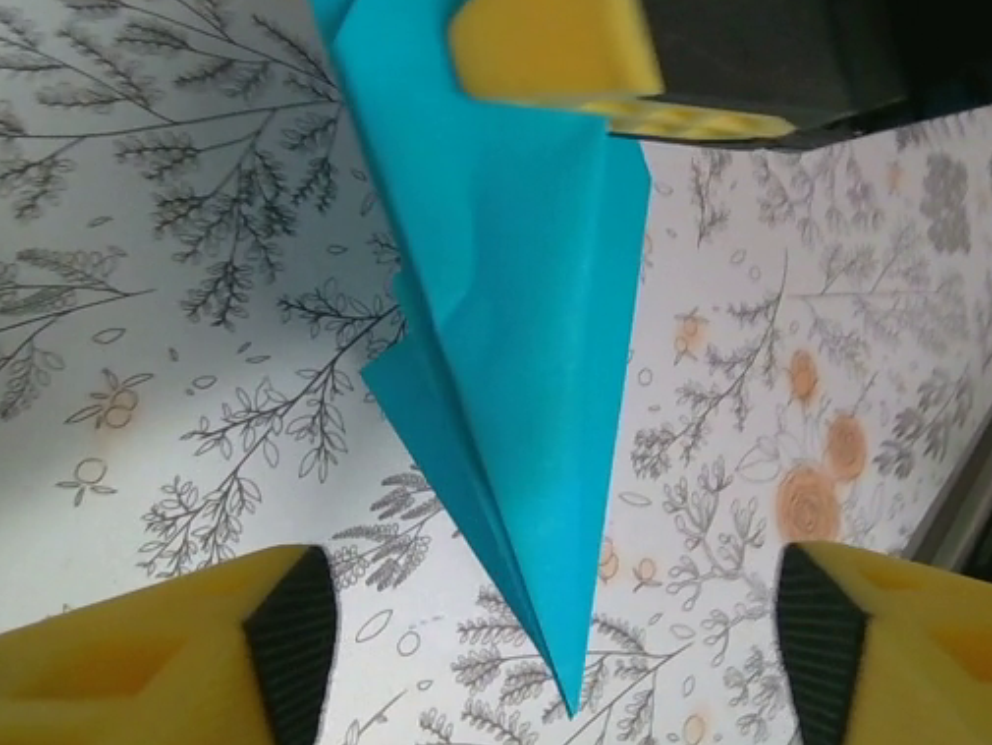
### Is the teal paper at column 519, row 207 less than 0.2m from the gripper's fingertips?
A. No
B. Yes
B

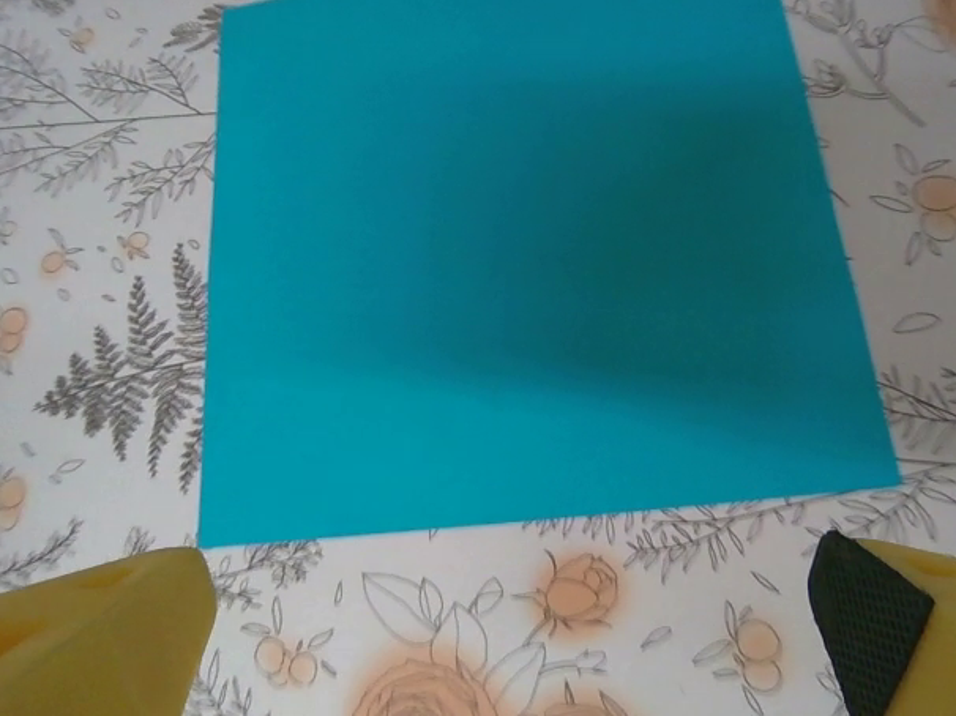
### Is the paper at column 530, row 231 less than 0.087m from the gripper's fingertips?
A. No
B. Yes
A

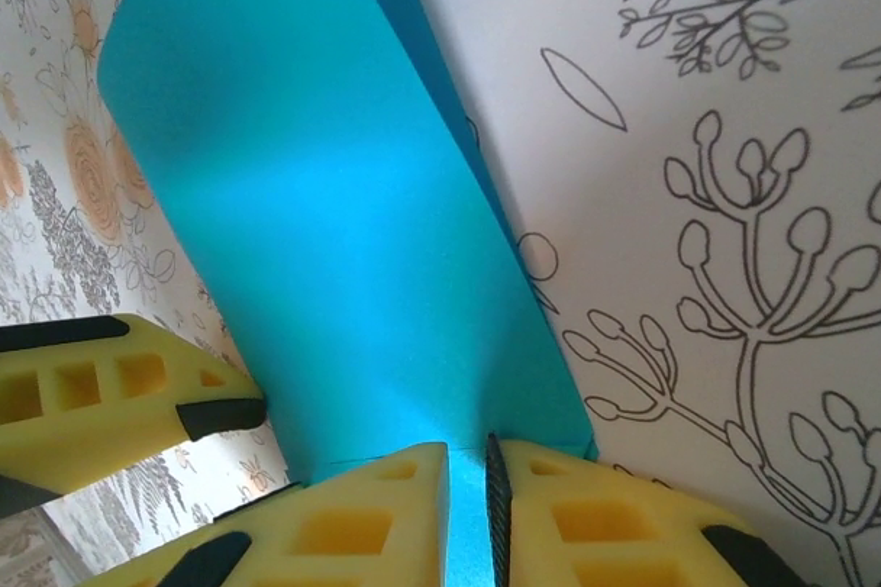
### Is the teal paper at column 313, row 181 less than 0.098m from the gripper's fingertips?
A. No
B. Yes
B

